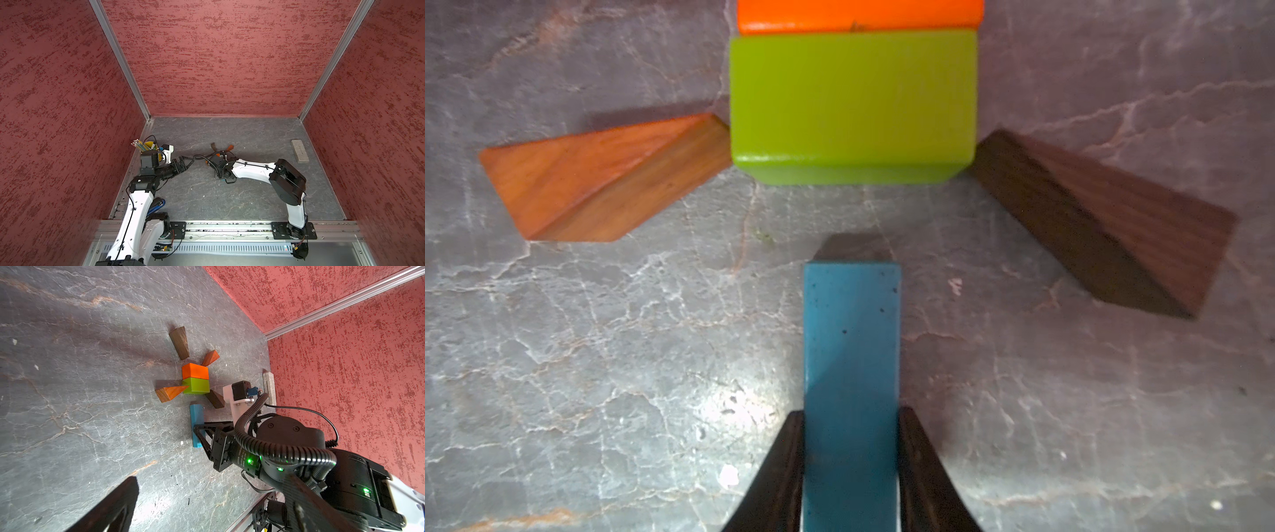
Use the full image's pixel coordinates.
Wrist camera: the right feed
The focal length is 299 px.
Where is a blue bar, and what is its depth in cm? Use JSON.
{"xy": [851, 331], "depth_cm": 9.0}
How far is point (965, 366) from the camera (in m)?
0.10
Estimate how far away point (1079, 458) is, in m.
0.10
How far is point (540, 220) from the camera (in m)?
0.08
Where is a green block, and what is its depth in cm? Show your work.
Position in the image: (852, 96)
Edges: (730, 111), (976, 104)
Span in pixels = √((976 - 730)² + (111 - 104)²) = 246 px
Actual span ≈ 6.0 cm
Distance from the camera = focal length × actual span / span in pixels = 299 × 6.0 / 246 = 7.3 cm
